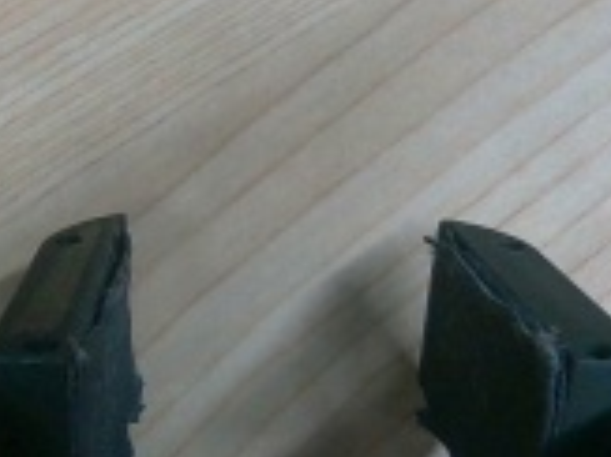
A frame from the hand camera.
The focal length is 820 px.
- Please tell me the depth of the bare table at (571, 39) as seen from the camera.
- 5.5 in
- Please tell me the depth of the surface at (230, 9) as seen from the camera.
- 5.2 in
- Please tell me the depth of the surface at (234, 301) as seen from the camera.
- 4.5 in
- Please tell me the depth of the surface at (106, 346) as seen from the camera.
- 3.1 in
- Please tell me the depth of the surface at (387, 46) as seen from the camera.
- 5.3 in
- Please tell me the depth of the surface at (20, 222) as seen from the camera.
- 4.5 in
